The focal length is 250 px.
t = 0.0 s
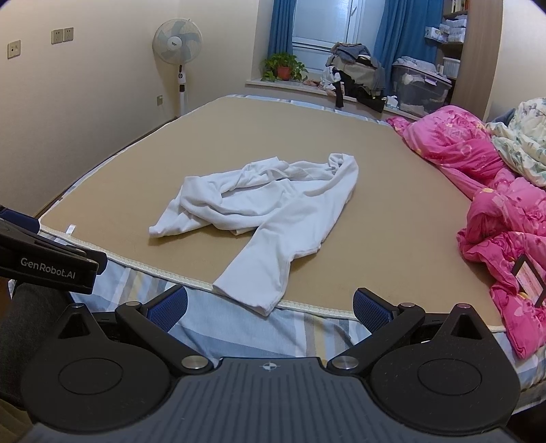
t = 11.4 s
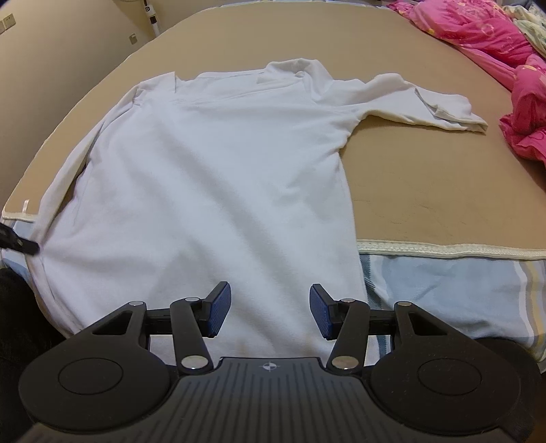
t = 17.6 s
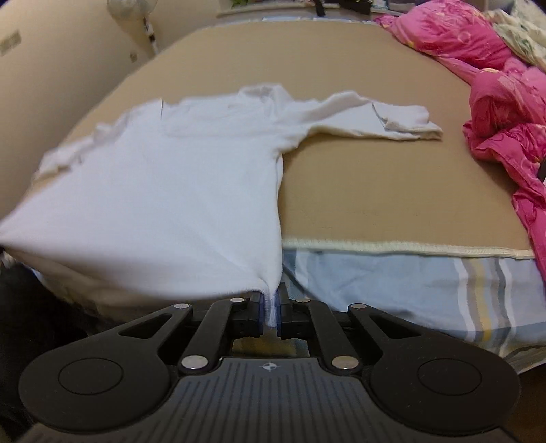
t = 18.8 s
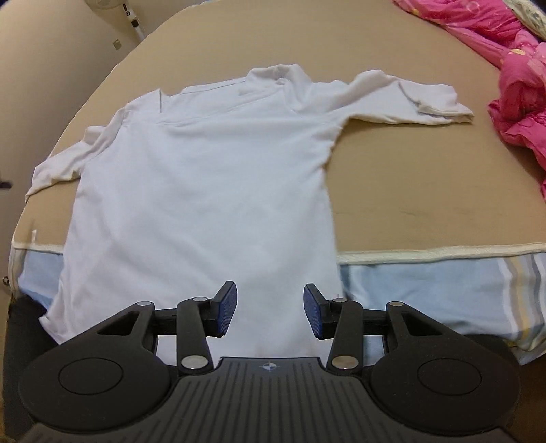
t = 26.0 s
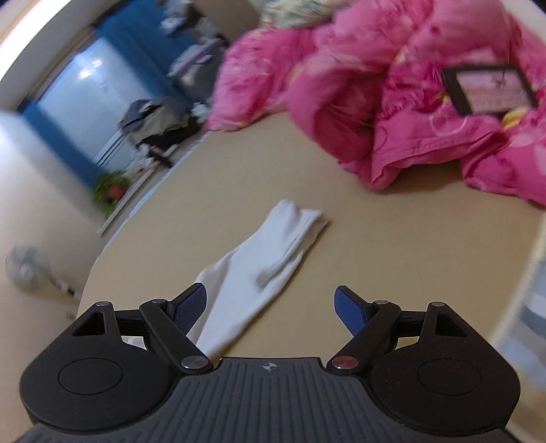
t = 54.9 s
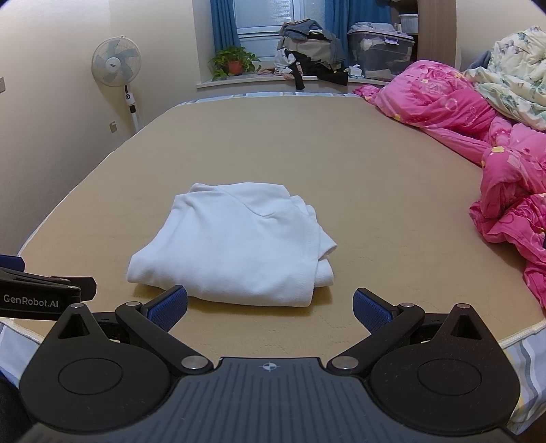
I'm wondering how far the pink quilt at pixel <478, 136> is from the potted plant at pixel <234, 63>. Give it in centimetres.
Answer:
205.3
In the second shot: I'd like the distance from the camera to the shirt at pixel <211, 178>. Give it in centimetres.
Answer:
30.1
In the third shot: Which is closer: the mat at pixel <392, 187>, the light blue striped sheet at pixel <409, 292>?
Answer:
light blue striped sheet
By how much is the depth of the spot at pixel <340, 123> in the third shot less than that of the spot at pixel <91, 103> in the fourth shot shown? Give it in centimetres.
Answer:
17.2
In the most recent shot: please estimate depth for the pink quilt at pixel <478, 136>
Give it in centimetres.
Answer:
72.1
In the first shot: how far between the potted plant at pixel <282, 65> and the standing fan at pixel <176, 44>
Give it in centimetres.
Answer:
104.9
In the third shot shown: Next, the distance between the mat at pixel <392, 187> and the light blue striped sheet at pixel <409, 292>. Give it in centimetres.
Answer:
17.0
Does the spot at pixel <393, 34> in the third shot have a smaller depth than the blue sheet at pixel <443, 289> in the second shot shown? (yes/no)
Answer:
no
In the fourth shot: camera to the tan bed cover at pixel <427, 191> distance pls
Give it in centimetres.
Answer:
30.2
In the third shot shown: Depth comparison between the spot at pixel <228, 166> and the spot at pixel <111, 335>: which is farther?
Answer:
spot at pixel <228, 166>
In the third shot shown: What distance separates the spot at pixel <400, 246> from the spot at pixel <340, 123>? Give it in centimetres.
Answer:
25.2
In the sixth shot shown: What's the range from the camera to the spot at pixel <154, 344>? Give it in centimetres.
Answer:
6.3
